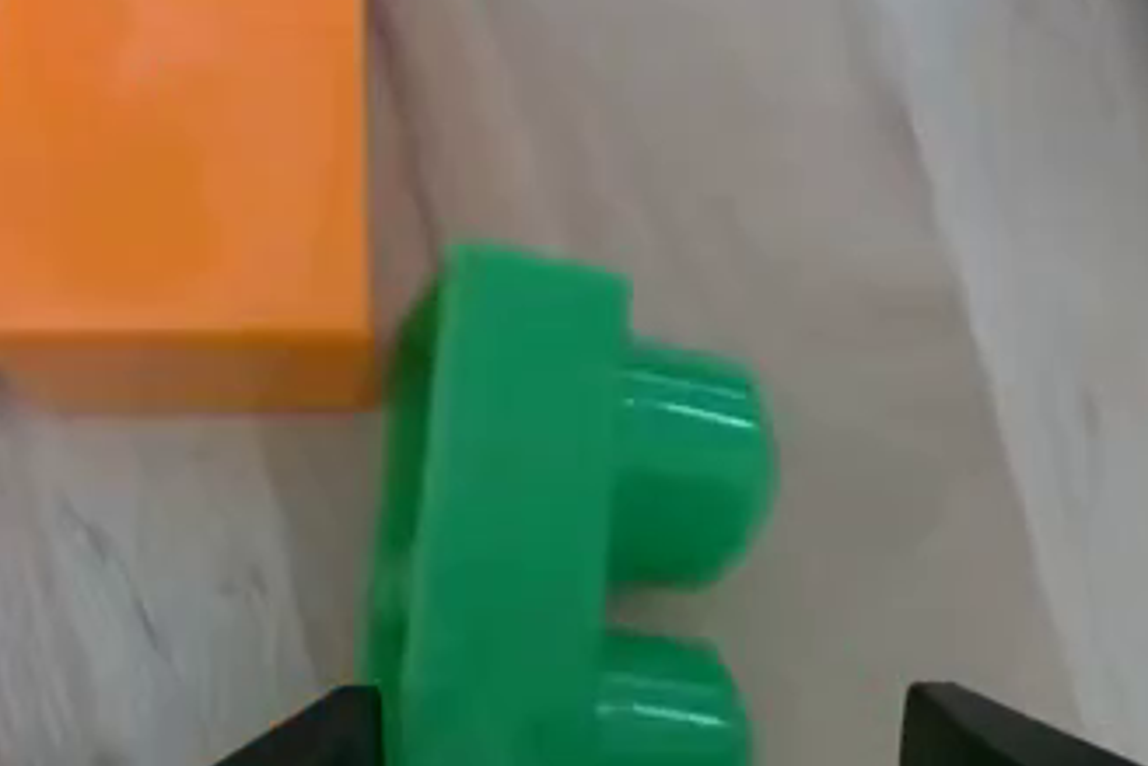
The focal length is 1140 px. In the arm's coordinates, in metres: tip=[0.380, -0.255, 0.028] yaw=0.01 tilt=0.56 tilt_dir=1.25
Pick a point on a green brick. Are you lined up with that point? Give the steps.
Green brick: at (540, 638)
Going straight down, the gripper lands at: (635, 720)
Error right in the image ≈ -0.010 m
Error up in the image ≈ 0.007 m
Image right, in the arm's axes = (cos(yaw), sin(yaw)) = (cos(0.01), sin(0.01)) = (1.000, 0.010)
Image up, in the arm's axes = (-sin(yaw), cos(yaw)) = (-0.010, 1.000)
Move = error right * image right + error up * image up = -0.010 * (1.000, 0.010) + 0.007 * (-0.010, 1.000) = (-0.010, 0.007) m
New position = tip + move = (0.380, -0.255) + (-0.010, 0.007) = (0.370, -0.248) m
Distance to move = sqrt((-0.010)^2 + 0.007^2) = 0.012 m
Lined up (within 0.02 m)? 0.012 < 0.02, so yes
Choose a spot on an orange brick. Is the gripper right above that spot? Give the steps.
Orange brick: at (159, 141)
Going straight down, the gripper lands at: (635, 720)
Error right in the image ≈ -0.046 m
Error up in the image ≈ 0.053 m
Image right, in the arm's axes = (cos(yaw), sin(yaw)) = (cos(0.01), sin(0.01)) = (1.000, 0.010)
Image up, in the arm's axes = (-sin(yaw), cos(yaw)) = (-0.010, 1.000)
Move = error right * image right + error up * image up = -0.046 * (1.000, 0.010) + 0.053 * (-0.010, 1.000) = (-0.047, 0.053) m
New position = tip + move = (0.380, -0.255) + (-0.047, 0.053) = (0.333, -0.202) m
Distance to move = sqrt((-0.047)^2 + 0.053^2) = 0.071 m
Lined up (within 0.02 m)? 0.071 >= 0.02, so no
